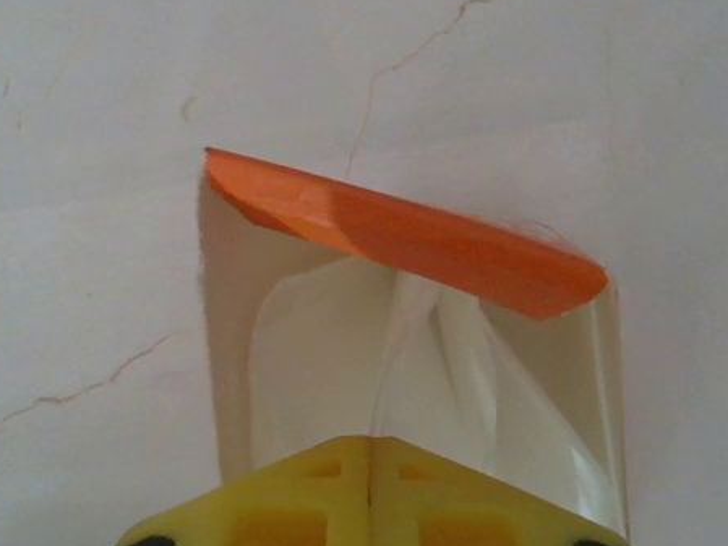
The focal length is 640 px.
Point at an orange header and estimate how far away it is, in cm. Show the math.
Location: (399, 234)
Edges: (204, 166), (594, 298)
Apparent size = √((594 − 204)² + (298 − 166)²) = 412 px
Physical size ≈ 5.1 cm
Distance from the camera = focal length × physical size / apparent size = 640 × 5.1 / 412 = 7.9 cm
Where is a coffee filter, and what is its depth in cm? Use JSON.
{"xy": [383, 339], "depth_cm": 21.3}
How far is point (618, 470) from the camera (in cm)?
20.5
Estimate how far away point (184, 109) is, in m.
0.209
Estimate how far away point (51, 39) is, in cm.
21.1
